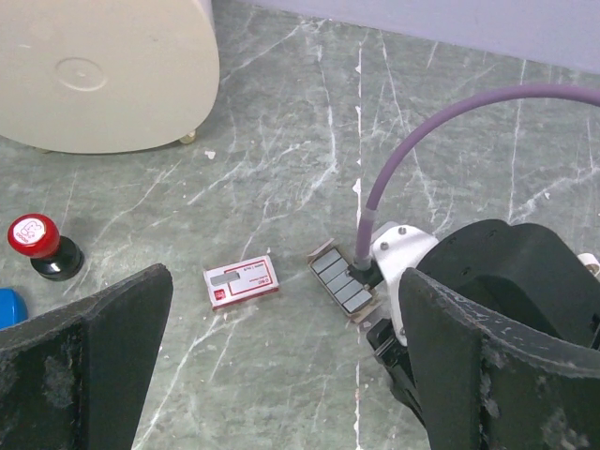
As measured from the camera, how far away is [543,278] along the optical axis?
0.549 ft

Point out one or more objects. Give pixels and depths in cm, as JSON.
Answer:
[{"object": "red-and-white staple box", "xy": [242, 282], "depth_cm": 40.0}, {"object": "red-topped stamp", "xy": [35, 242], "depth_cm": 32.5}]

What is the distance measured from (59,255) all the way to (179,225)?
0.115 meters

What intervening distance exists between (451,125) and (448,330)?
516mm

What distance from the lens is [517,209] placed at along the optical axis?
516mm

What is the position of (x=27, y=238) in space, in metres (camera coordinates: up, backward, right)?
(-0.011, -0.325, -0.221)

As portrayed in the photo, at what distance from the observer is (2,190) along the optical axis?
414 mm

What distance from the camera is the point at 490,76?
61.4cm

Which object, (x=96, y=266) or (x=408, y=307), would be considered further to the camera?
(x=96, y=266)

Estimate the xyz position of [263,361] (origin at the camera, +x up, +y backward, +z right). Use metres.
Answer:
(-0.131, -0.388, -0.035)

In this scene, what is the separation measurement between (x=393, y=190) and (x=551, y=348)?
0.428 metres

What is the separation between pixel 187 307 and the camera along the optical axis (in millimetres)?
396

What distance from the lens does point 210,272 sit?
400mm

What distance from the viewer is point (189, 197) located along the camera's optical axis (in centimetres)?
44.7

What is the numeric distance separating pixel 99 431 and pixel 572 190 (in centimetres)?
62.2

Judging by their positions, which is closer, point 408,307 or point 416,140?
point 408,307

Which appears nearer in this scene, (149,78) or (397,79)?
(149,78)

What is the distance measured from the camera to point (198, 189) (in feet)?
1.485
